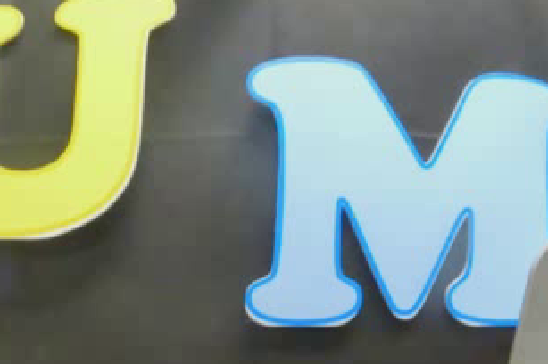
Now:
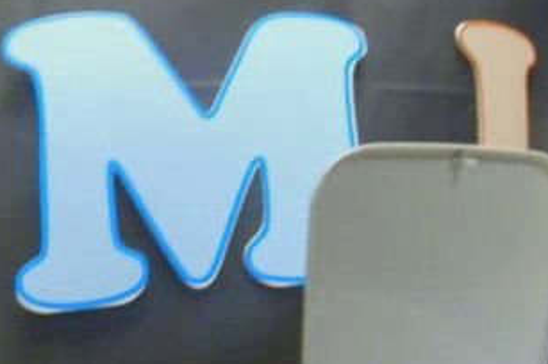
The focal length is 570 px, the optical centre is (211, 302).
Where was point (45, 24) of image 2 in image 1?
[286, 64]
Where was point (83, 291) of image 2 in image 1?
[303, 311]
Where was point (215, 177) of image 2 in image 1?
[428, 222]
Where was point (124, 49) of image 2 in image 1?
[355, 95]
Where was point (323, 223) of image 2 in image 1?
[536, 290]
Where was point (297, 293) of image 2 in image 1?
[494, 338]
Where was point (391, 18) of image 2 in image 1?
out of view
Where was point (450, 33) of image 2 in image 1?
out of view
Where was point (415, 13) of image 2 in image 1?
out of view
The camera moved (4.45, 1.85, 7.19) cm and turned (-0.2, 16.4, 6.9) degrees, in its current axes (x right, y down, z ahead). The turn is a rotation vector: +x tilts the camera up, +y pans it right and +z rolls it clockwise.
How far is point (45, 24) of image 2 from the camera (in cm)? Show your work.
In image 1: (286, 64)
Lens distortion: too large to triangulate
Estimated depth ≈ 46.4 cm
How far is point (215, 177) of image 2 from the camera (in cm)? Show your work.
In image 1: (428, 222)
Lens distortion: too large to triangulate
Estimated depth ≈ 51.3 cm
